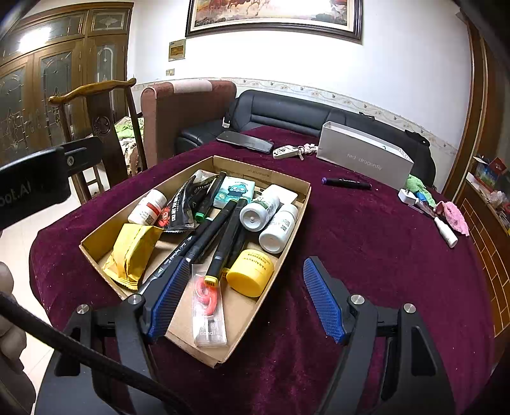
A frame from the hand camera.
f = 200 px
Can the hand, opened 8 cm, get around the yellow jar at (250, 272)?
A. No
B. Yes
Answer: B
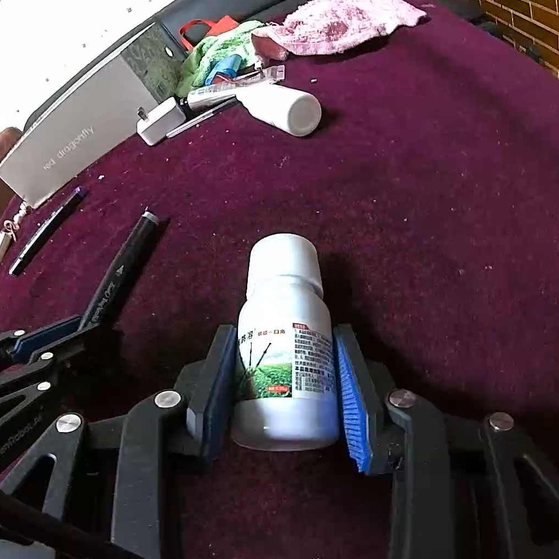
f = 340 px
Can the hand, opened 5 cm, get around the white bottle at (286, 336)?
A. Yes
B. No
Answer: A
